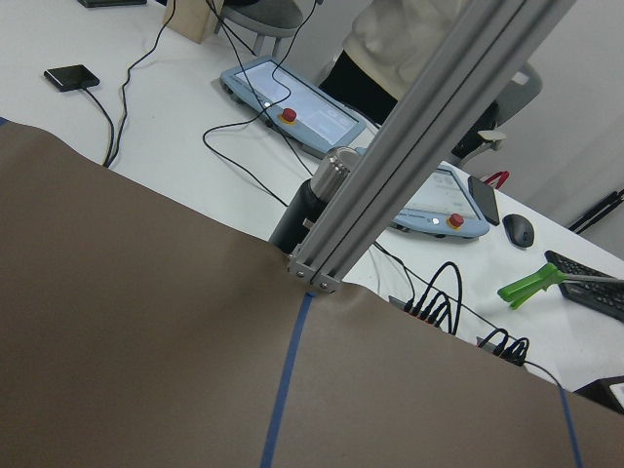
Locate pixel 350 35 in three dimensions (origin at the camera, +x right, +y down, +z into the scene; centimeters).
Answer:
(11.6, -60.3, 136.2)

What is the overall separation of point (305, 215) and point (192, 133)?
382mm

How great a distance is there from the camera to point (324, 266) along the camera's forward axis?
1.760 ft

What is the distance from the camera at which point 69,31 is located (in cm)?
85.1

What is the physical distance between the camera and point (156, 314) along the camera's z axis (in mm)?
443

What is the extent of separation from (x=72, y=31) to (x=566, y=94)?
7.405 ft

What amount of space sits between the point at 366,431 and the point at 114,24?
0.919 metres

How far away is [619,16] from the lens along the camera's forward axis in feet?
6.605

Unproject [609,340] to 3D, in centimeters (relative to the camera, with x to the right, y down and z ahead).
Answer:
(65.8, 23.2, 99.4)

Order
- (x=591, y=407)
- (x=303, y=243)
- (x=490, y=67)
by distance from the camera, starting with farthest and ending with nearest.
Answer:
(x=591, y=407)
(x=303, y=243)
(x=490, y=67)

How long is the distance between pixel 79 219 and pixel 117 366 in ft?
0.551

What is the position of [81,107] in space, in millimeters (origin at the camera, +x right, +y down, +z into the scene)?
(-374, -208, 734)

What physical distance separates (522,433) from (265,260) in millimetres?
384

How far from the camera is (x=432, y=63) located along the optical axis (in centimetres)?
37.0

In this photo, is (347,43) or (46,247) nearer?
(46,247)

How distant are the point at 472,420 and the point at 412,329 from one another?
0.416ft

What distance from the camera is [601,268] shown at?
1.215 metres

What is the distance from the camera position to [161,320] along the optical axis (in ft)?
1.451

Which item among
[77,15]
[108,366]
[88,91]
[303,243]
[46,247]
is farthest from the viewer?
[77,15]

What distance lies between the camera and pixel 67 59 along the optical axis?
31.33 inches

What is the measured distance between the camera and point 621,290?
113.9cm

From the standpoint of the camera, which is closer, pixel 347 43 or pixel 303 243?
pixel 303 243
